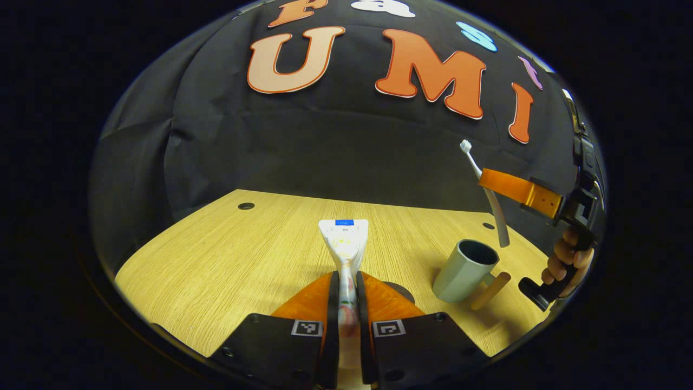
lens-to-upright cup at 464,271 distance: 16.6 cm.
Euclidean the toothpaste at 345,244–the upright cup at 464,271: 16.4 cm.
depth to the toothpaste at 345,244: 14.9 cm.
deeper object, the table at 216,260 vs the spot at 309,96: The spot at 309,96.
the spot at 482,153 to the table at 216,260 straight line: 87.5 cm.
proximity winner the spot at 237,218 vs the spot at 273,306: The spot at 273,306.
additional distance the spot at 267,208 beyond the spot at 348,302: 33.3 cm.
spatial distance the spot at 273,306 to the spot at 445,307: 23.9 cm.
